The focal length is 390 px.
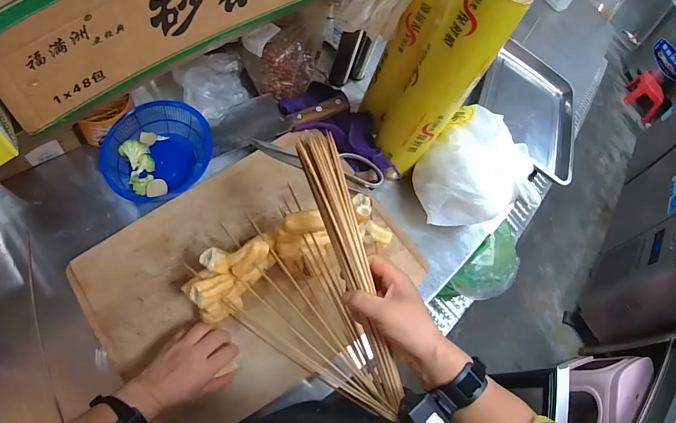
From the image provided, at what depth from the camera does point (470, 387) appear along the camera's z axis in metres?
0.340

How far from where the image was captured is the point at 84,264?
0.472 m

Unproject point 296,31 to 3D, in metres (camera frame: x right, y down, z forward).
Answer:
(-0.064, -0.305, 0.605)

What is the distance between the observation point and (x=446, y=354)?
350 millimetres

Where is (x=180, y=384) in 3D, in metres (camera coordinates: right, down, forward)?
(-0.180, 0.216, 0.406)

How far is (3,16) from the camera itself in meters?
0.166

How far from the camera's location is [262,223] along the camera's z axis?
1.923 feet

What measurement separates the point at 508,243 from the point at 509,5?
1147 millimetres

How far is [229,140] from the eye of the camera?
627mm

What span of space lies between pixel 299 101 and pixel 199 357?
442 millimetres

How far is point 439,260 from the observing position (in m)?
0.673

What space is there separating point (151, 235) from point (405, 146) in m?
0.414

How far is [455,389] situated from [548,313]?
5.581ft

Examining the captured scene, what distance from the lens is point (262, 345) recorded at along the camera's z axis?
1.693ft

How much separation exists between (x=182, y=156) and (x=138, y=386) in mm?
372

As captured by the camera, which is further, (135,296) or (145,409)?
(135,296)

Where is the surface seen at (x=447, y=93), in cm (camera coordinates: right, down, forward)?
(14.9, -15.0, 48.0)

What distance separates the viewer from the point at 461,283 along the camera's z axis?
1.271 meters

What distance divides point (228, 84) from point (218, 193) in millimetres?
218
